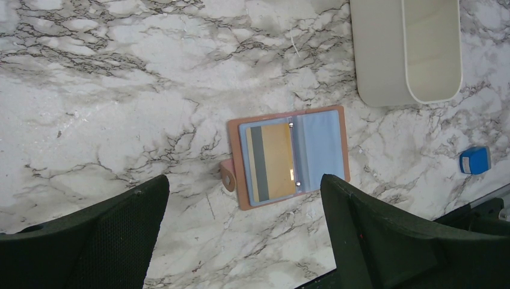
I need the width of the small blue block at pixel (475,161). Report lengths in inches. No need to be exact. roughly 2 inches
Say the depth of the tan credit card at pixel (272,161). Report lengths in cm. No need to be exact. roughly 30 centimeters
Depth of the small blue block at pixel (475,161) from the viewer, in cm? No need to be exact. roughly 45 centimeters
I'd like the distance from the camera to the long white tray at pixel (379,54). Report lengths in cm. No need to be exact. roughly 31 centimeters
